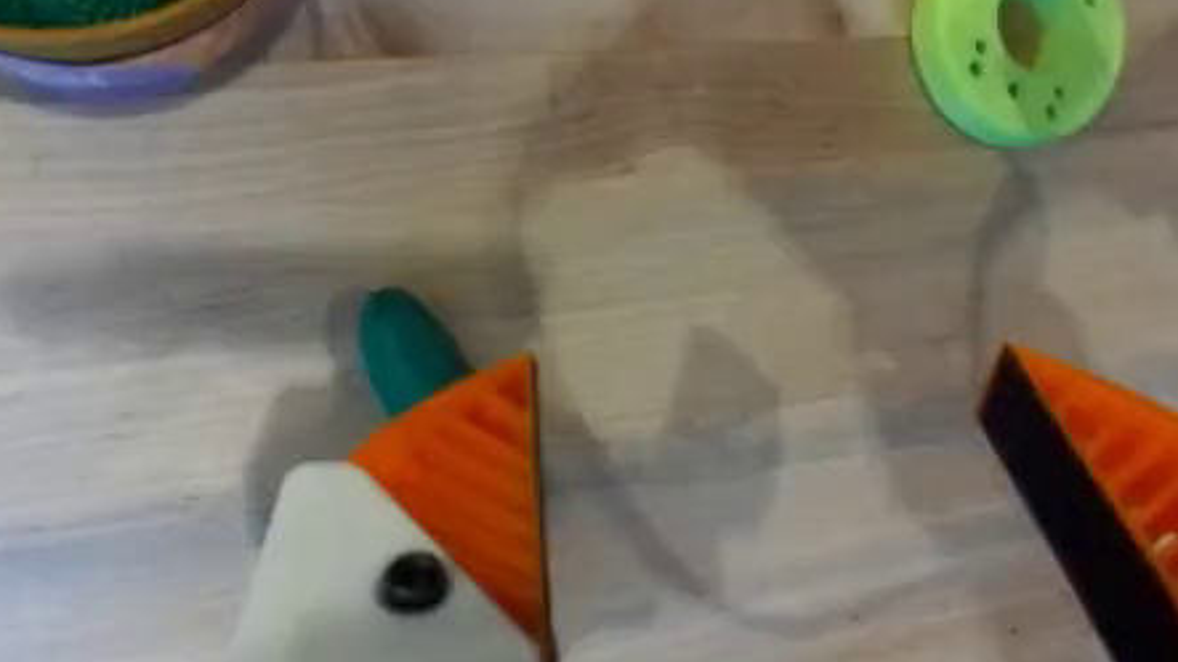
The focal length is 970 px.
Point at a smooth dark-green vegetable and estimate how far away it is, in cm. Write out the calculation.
Position in the image: (402, 352)
Edge pixels: (361, 367), (439, 321)
Span in the image = √((439 - 361)² + (367 - 321)²) = 91 px
Real span ≈ 2.8 cm
Distance = focal length · real span / span in the image = 970 · 2.8 / 91 = 29.8 cm
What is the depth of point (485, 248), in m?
0.334
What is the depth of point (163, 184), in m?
0.306
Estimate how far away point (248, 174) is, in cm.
31.3
